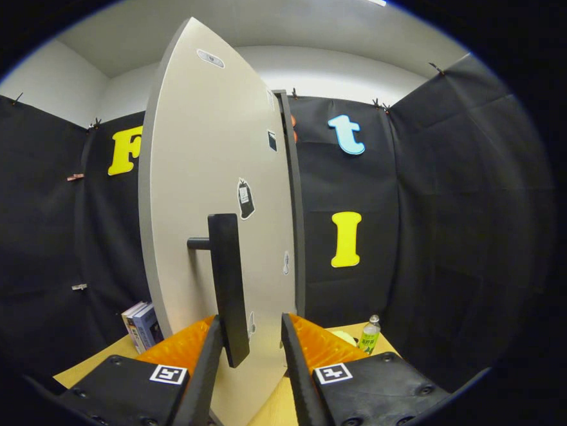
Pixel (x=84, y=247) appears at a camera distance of 69 cm.
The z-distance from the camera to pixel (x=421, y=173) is 86 cm.
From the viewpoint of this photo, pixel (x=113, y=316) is 69 cm away.
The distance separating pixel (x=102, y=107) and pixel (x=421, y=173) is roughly 200 cm.
